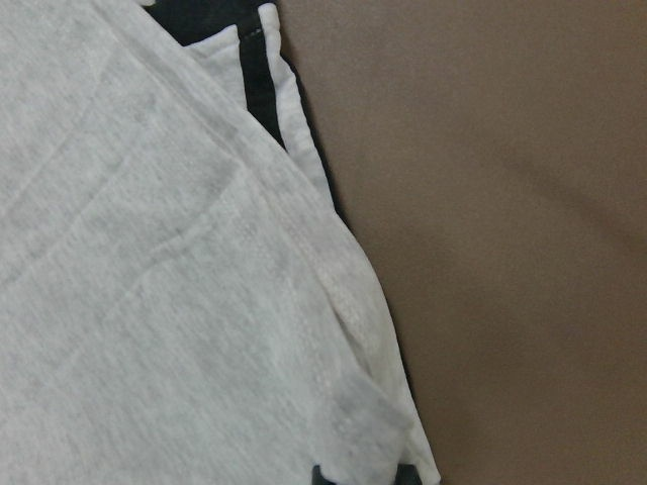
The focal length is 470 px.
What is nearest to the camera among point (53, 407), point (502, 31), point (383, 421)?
point (383, 421)

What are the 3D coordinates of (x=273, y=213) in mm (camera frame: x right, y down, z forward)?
(-18, -9, 162)

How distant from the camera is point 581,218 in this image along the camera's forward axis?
0.151 m

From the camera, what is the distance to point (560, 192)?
0.153m

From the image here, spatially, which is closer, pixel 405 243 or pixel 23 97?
pixel 405 243

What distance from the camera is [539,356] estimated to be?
5.92 inches

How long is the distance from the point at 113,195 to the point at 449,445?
0.502 ft

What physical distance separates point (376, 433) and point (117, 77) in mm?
164

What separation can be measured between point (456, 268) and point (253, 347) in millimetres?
75

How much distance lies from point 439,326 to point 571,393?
4.5 centimetres

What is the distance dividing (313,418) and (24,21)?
0.201 m

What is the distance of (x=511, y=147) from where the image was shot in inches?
6.18

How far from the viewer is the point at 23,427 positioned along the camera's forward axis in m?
0.186

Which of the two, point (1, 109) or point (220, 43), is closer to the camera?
point (220, 43)

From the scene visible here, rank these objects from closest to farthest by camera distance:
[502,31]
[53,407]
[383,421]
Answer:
[383,421] → [502,31] → [53,407]

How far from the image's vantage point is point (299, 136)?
166mm

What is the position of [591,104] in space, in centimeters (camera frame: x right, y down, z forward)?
(8.7, -4.5, 15.3)

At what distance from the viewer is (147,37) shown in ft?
0.604

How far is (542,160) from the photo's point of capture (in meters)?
0.155

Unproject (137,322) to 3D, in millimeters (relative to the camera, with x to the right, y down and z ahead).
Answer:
(-71, 31, 177)

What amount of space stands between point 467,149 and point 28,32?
0.615ft

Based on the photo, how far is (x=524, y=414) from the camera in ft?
0.492

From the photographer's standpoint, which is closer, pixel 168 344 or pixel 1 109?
pixel 168 344
